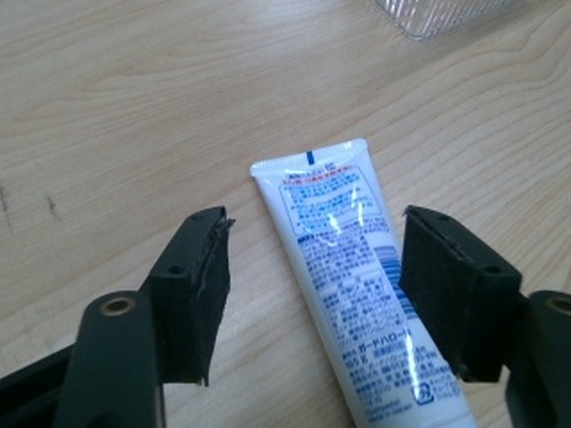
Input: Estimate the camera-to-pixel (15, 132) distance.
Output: 20.4 centimeters
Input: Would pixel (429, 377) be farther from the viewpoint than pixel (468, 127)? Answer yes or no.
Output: No
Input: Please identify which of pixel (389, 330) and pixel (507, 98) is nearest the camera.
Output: Pixel (389, 330)
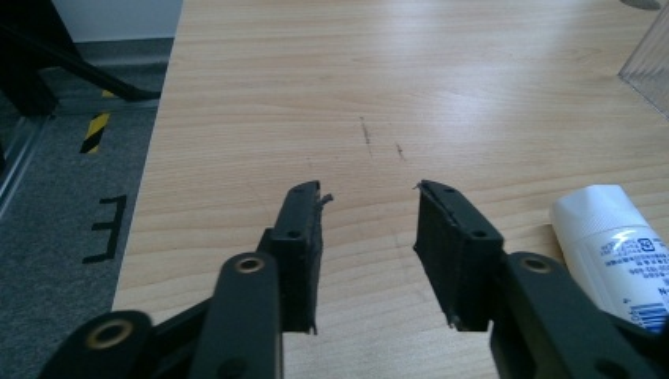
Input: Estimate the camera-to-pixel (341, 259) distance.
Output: 18.2 centimeters
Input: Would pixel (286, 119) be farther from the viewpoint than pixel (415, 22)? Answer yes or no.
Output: No
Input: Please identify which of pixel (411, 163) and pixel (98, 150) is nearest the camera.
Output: Pixel (411, 163)
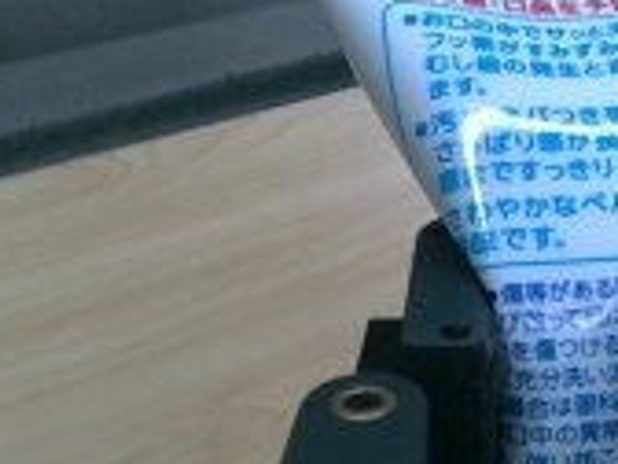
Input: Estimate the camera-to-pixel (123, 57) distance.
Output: 150.9 centimeters
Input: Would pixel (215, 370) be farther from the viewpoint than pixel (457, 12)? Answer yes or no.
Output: Yes
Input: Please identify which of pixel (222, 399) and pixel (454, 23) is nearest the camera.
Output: Pixel (454, 23)
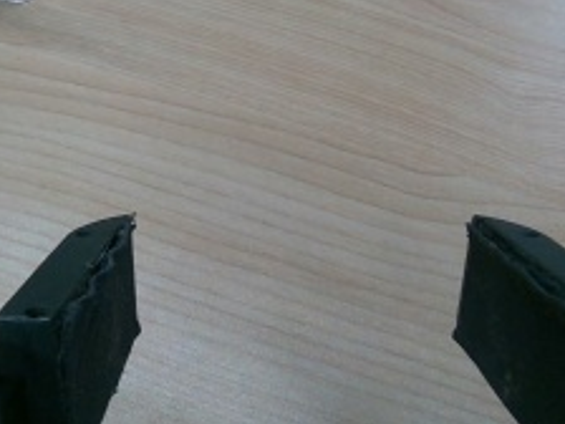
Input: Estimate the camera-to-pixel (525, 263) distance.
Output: 8.7 centimeters
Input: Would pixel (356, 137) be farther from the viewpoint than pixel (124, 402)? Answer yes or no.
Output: Yes
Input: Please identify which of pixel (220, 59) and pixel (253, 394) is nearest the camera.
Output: Pixel (253, 394)
